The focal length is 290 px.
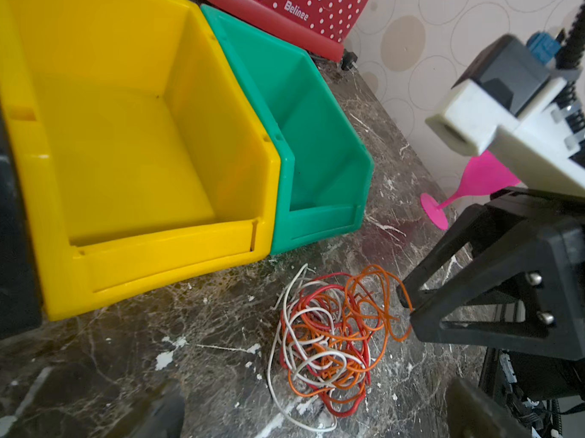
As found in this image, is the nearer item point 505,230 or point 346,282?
point 505,230

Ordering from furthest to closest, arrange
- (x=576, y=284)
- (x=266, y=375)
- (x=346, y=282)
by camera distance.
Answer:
(x=346, y=282) → (x=266, y=375) → (x=576, y=284)

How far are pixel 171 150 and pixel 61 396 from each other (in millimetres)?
165

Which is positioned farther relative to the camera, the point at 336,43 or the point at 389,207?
the point at 336,43

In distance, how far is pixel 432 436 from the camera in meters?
0.244

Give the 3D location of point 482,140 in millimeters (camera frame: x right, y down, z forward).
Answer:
(91, -35, 132)

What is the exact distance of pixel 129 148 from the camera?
0.726ft

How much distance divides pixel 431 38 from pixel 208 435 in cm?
75.5

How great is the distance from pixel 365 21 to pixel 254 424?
2.634 feet

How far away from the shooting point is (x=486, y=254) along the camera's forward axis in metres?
0.143

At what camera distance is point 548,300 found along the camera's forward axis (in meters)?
0.127

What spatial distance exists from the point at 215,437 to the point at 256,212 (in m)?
0.125

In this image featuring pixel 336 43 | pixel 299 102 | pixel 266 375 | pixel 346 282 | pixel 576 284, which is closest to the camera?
pixel 576 284

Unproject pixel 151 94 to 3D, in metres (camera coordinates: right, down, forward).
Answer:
(-0.119, -0.099, 0.260)

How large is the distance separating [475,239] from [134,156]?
0.801 ft

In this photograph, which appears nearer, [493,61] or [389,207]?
[493,61]

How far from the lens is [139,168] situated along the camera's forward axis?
0.217m

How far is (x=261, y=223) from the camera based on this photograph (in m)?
0.192

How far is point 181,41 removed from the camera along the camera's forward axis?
23.3cm

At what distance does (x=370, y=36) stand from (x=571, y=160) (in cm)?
69.6

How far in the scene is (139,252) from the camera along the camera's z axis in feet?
0.476

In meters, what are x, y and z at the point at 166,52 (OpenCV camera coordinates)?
(-0.097, -0.121, 0.238)

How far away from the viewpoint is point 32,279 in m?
0.116
